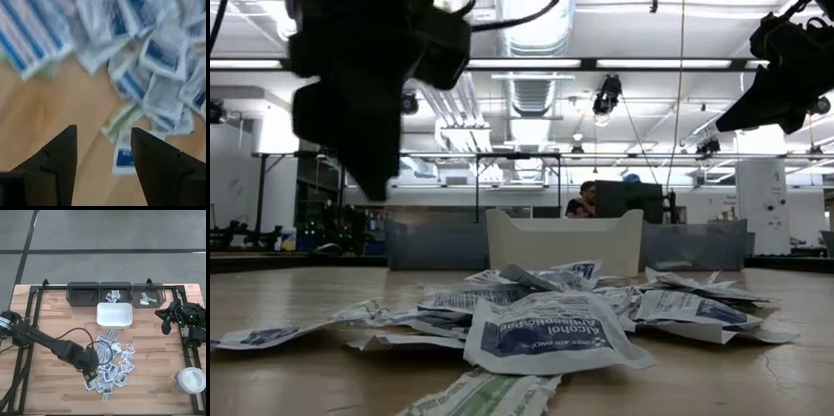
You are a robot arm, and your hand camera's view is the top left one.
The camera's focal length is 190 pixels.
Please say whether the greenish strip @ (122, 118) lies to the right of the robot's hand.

yep

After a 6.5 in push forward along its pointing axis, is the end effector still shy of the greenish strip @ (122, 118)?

nope

